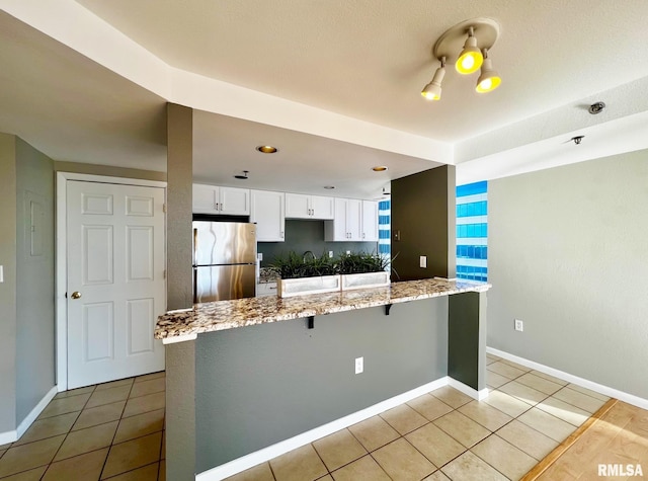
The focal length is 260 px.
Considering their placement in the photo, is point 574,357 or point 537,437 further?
point 574,357

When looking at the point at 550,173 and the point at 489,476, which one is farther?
the point at 550,173

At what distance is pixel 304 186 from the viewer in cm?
346

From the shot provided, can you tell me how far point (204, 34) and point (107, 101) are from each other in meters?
0.66

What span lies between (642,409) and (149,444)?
12.5 ft

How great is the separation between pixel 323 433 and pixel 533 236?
287 cm

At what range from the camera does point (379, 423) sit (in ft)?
6.59

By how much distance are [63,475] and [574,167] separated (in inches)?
181

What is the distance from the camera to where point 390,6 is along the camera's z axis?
1.02m

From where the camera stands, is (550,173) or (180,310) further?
(550,173)

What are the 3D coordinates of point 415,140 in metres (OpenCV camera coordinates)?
(0.78, -0.85, 2.26)

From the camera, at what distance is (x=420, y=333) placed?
94.0 inches

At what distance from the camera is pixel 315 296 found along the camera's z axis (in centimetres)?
174

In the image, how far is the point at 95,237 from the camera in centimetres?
257

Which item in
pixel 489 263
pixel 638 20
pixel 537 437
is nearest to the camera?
pixel 638 20

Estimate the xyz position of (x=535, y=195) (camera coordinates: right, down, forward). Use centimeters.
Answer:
(228, -48, 286)

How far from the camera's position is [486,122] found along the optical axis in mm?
2014

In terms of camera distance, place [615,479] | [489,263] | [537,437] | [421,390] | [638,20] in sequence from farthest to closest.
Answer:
1. [489,263]
2. [421,390]
3. [537,437]
4. [615,479]
5. [638,20]

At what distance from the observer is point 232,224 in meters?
3.04

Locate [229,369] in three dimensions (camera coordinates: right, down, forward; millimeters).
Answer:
(-555, 754, 1553)

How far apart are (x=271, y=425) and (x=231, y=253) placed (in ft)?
6.01

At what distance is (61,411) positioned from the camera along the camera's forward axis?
84.7 inches

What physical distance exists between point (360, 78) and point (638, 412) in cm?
331
